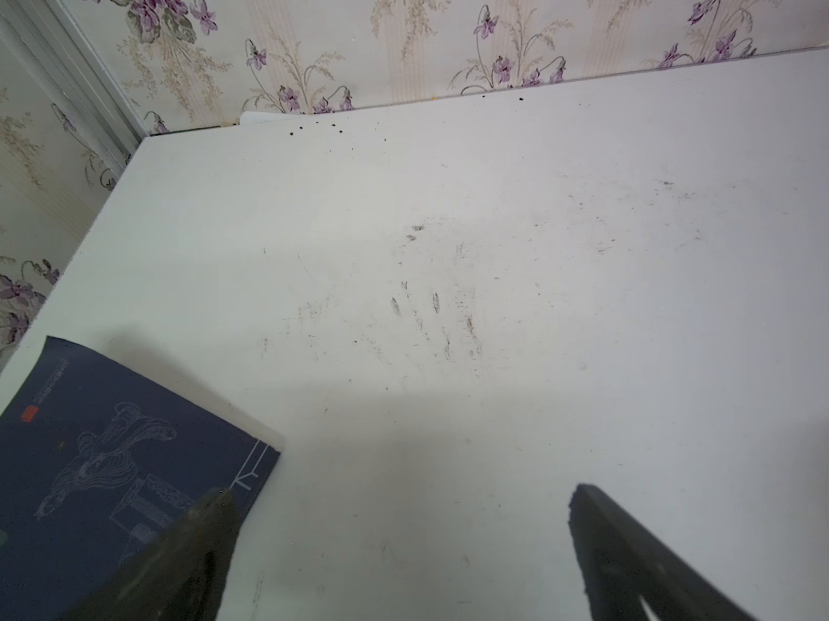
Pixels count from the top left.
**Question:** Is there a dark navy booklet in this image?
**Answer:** yes

